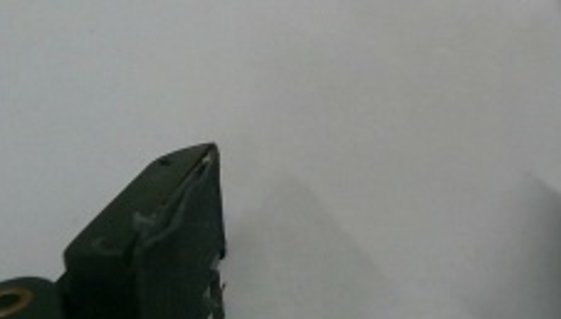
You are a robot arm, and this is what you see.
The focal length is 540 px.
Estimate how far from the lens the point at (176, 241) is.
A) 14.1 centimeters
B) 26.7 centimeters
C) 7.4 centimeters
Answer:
C) 7.4 centimeters
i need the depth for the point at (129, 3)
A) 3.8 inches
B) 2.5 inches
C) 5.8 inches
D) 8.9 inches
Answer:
C) 5.8 inches
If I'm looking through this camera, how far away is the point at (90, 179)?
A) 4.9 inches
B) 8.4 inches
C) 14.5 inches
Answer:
A) 4.9 inches
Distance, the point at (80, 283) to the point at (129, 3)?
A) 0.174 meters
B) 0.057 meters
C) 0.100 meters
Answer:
C) 0.100 meters
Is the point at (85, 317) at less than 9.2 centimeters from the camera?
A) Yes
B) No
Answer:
A) Yes
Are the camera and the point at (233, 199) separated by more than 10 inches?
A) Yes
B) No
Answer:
B) No
